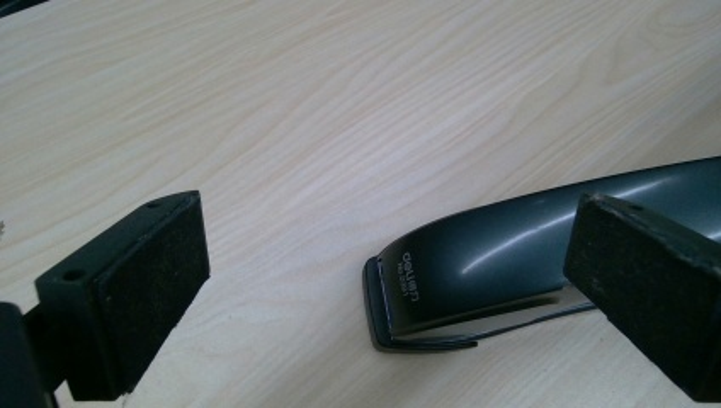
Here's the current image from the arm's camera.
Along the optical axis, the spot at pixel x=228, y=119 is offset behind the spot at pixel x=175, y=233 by 17.7 cm.
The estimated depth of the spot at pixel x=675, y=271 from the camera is 6.5 cm.
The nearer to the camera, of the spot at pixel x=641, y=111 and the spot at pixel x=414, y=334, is the spot at pixel x=414, y=334.
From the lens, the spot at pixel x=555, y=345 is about 18.5 cm away.
